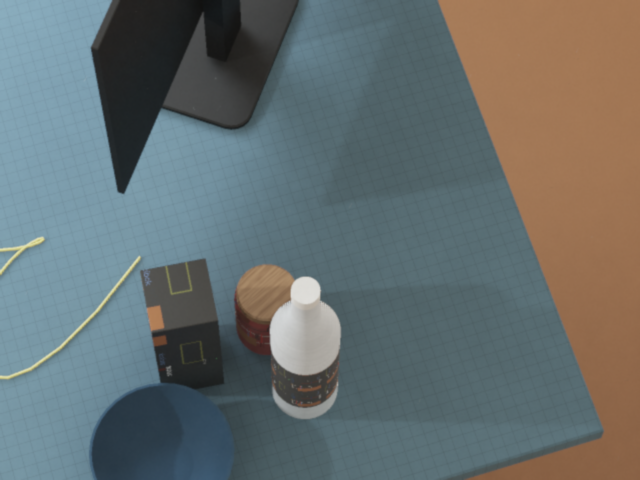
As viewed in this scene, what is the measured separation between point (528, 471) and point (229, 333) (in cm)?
83.4

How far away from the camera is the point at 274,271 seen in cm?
238.2

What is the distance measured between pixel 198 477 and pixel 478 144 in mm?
539

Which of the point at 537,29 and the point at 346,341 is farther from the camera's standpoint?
the point at 537,29

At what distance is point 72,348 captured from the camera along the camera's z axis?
2460 mm

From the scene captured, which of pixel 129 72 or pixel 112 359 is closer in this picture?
pixel 129 72

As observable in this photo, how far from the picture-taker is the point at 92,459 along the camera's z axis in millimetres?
2352

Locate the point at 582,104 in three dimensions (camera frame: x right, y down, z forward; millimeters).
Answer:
(423, -218, 3396)

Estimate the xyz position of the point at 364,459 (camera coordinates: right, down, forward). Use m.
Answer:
(0.051, 0.251, 2.409)

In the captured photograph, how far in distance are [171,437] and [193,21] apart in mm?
487

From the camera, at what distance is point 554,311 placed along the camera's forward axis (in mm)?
2484

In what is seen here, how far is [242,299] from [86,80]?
40.5 centimetres

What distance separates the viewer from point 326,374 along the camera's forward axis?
231.3cm

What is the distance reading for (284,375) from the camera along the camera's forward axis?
2.314 m

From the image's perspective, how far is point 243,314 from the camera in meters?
2.378

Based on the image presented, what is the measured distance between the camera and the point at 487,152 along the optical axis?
8.418 ft

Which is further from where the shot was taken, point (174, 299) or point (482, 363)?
point (482, 363)
